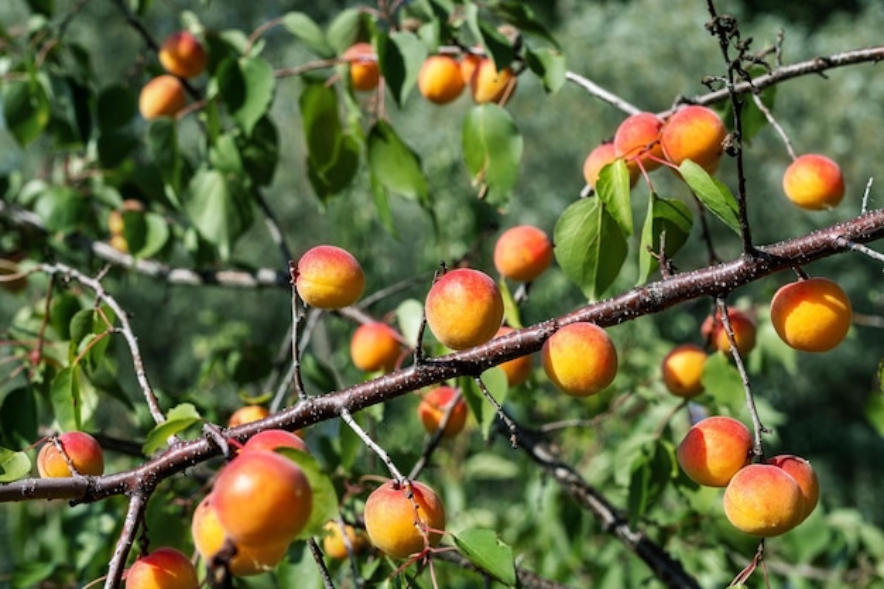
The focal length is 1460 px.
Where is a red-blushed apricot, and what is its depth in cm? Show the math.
Position in the image: (261, 499)
Edge pixels: (215, 485), (309, 512)
Size in the image = √((309 - 215)² + (512 - 485)²) = 98 px
Actual size ≈ 4.2 cm
Depth = focal length · actual size / size in the image = 1460 · 4.2 / 98 = 62.6 cm
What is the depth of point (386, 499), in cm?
74.5
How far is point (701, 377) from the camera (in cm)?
106.2
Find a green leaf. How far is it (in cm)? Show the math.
Position in the image: (589, 246)
Edge pixels: (581, 199), (598, 297)
Size in the image = √((598 - 581)² + (297 - 199)²) = 99 px
Actual size ≈ 6.1 cm
Depth = focal length · actual size / size in the image = 1460 · 6.1 / 99 = 90.0 cm
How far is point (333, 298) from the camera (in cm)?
80.6
